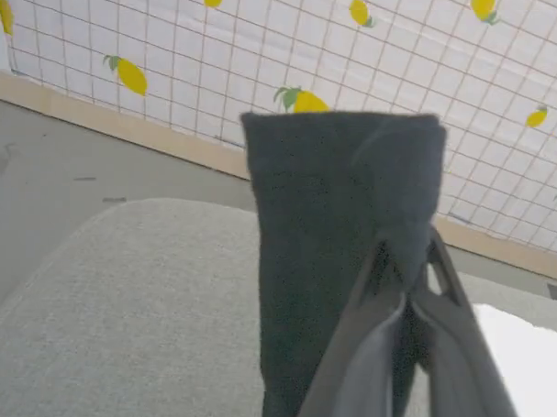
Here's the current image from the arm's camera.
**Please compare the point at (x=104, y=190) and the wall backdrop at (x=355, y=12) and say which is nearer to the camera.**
wall backdrop at (x=355, y=12)

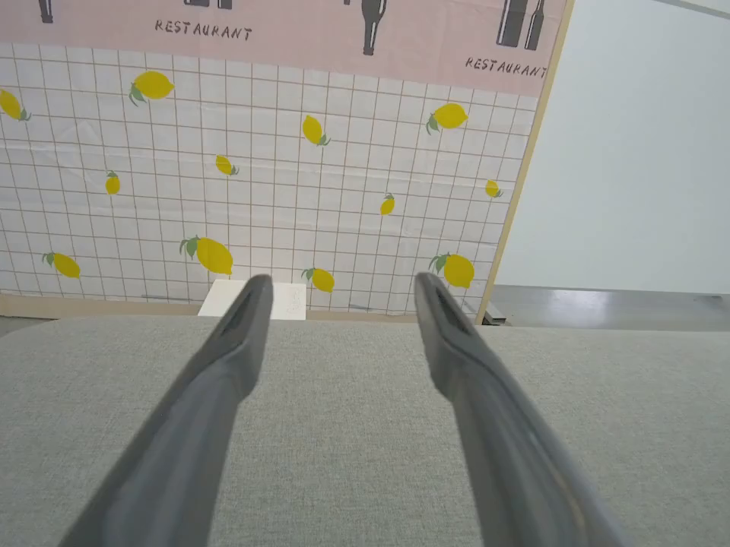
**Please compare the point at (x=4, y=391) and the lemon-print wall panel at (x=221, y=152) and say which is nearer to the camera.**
point at (x=4, y=391)

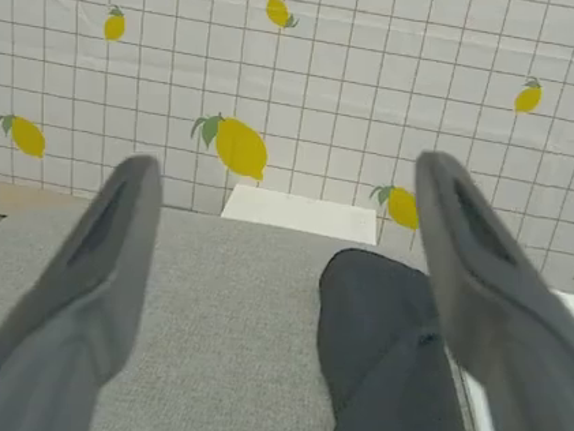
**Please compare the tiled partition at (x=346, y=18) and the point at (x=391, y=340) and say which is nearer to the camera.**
point at (x=391, y=340)

